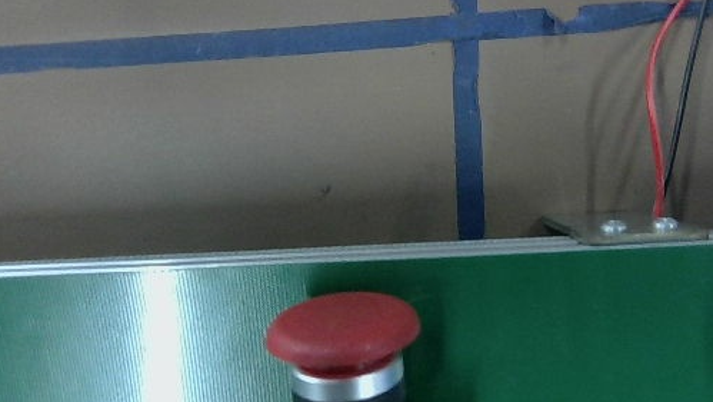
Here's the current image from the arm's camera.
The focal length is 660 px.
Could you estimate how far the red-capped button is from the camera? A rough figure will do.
Approx. 17 cm.
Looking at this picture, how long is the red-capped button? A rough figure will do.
Approx. 4 cm.
